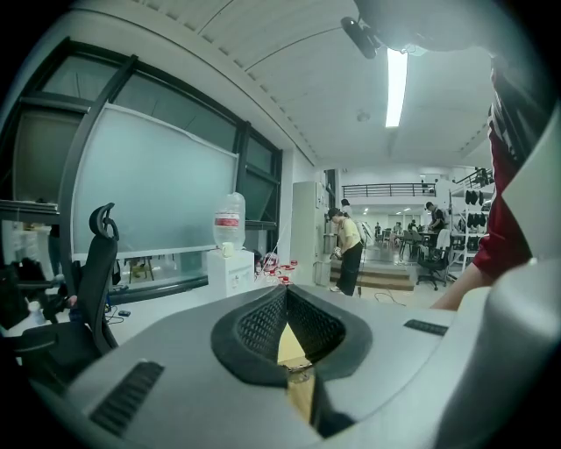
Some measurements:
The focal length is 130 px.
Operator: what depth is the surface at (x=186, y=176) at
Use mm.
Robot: Depth: 1118 millimeters.
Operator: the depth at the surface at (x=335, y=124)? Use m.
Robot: It's about 1.872 meters away.
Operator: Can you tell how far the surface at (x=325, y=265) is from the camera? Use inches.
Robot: It's 80.0 inches away.
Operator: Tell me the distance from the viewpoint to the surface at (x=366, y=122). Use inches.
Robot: 65.4 inches or so.
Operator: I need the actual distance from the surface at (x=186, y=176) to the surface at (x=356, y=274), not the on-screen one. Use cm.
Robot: Around 247.3 centimeters, point to point.
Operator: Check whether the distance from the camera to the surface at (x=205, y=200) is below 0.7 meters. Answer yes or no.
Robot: no
